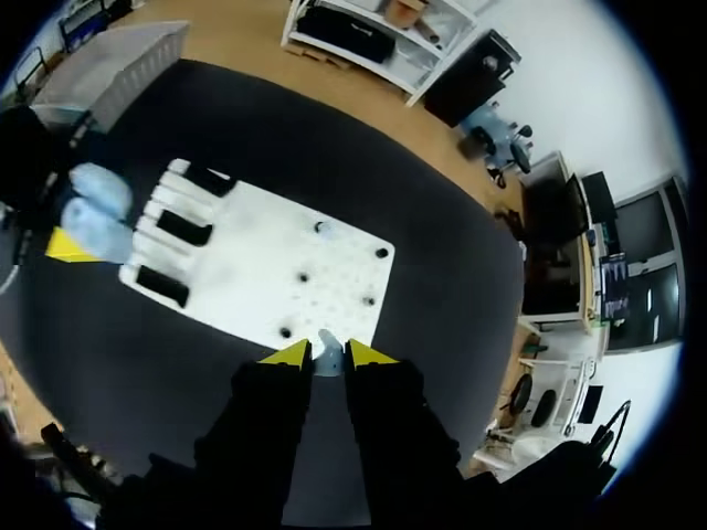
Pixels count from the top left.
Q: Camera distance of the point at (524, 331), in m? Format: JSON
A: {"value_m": 1.718}
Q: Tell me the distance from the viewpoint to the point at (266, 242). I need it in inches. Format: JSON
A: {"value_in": 9.5}
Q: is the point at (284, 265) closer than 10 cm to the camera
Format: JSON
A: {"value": false}
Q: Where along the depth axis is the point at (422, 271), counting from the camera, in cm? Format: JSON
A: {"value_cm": 31.2}
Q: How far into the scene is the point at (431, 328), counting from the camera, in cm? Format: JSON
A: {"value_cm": 30.2}
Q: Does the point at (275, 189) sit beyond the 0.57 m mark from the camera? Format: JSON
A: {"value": false}
